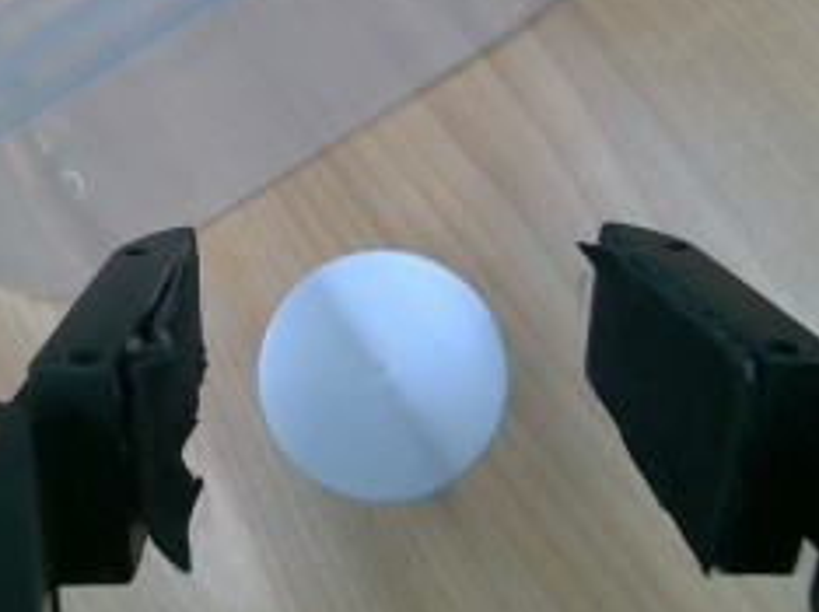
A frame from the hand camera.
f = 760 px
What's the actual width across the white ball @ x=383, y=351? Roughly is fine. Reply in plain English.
I'd put it at 4 centimeters.
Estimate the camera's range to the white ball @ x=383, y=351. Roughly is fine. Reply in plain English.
Maybe 12 centimeters.
